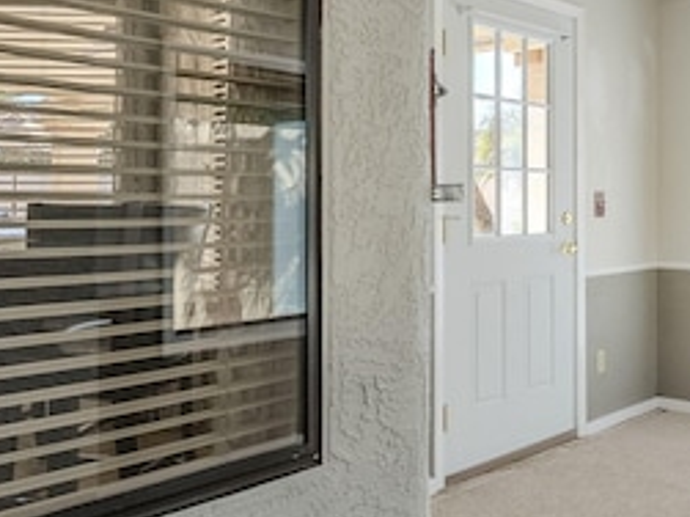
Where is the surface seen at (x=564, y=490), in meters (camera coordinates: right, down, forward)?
(0.92, 0.95, 3.21)

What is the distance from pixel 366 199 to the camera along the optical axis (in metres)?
1.70

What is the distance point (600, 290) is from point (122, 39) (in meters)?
3.13

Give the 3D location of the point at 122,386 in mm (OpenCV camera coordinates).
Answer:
(-350, 206, 1443)

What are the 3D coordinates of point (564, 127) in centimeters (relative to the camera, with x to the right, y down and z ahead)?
(109, -64, 373)

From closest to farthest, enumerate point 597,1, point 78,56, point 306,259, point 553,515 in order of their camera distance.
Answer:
point 78,56 < point 306,259 < point 553,515 < point 597,1

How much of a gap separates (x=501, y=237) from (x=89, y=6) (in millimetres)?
2420

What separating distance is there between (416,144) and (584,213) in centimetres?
230

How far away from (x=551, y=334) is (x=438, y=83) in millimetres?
1365

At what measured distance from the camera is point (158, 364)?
4.86 ft

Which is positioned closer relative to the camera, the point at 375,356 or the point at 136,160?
the point at 136,160

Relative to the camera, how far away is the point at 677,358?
422 cm

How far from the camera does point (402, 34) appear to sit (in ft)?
5.69

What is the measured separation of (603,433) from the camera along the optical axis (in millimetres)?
3944

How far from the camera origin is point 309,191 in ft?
5.31

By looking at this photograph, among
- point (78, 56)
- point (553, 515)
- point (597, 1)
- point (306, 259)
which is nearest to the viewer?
point (78, 56)

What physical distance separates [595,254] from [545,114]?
0.79 meters

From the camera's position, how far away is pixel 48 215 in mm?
1362

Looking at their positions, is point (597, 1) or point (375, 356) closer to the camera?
point (375, 356)

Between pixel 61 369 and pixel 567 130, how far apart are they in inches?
115

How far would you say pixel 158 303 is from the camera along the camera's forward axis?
58.1 inches

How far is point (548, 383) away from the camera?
3.74 m
